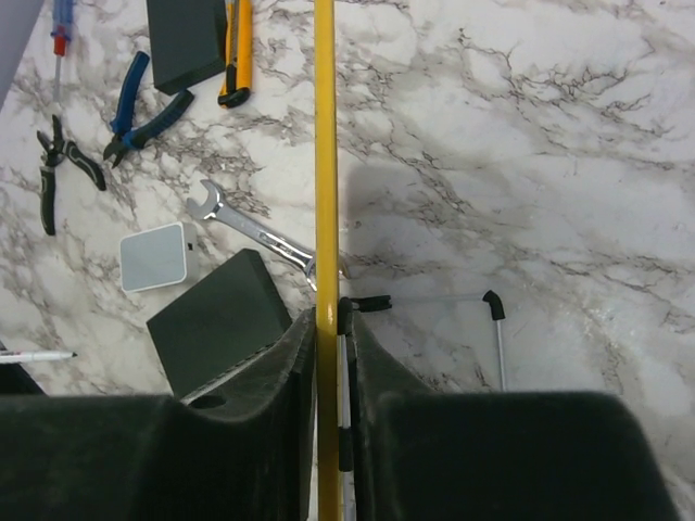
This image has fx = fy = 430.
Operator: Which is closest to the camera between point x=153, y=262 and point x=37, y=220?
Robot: Point x=153, y=262 is in front.
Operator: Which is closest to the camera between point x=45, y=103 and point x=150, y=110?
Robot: Point x=150, y=110 is in front.
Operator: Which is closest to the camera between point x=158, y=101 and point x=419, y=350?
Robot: Point x=419, y=350 is in front.
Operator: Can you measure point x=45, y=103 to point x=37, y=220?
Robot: I get 17.8 cm.
